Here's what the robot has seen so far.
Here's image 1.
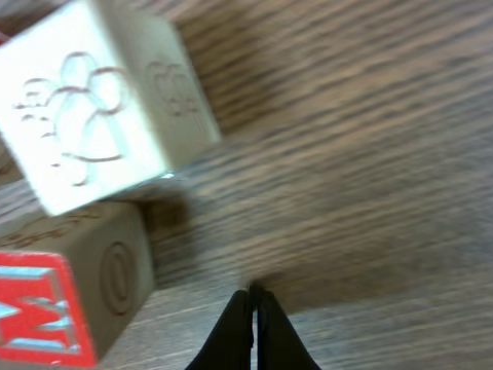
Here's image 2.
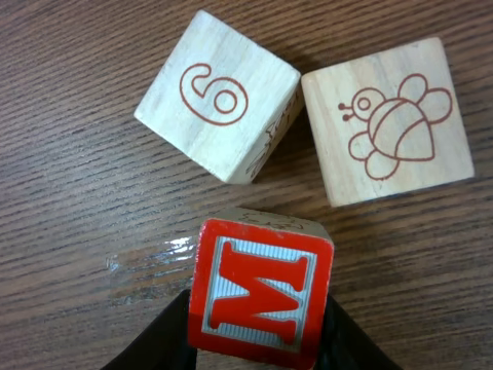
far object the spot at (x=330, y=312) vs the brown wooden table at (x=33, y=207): brown wooden table at (x=33, y=207)
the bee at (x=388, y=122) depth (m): 0.07
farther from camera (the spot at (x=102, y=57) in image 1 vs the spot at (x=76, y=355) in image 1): spot at (x=76, y=355) in image 1
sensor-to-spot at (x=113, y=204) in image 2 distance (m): 0.12
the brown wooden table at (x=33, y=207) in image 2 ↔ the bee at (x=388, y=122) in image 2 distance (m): 0.12
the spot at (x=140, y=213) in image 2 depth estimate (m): 0.11
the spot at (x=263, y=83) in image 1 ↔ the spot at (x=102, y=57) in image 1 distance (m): 0.04
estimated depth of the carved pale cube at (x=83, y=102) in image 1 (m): 0.06
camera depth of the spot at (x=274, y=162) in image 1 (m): 0.08
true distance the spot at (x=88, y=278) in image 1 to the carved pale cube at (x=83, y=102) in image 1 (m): 0.04
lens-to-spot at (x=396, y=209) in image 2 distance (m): 0.10
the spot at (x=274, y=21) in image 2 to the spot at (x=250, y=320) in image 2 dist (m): 0.09
